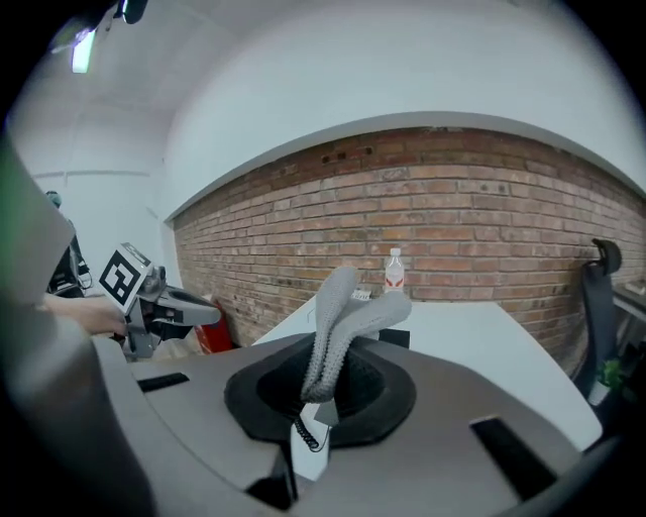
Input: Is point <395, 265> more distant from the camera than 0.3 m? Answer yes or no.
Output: yes
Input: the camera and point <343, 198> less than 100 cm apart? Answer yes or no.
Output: yes
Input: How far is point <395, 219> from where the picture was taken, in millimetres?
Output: roughly 558 mm
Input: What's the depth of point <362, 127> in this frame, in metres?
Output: roughly 0.459 m
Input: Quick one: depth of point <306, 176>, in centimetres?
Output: roughly 68.3 cm
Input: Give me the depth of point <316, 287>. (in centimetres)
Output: roughly 75.2 cm
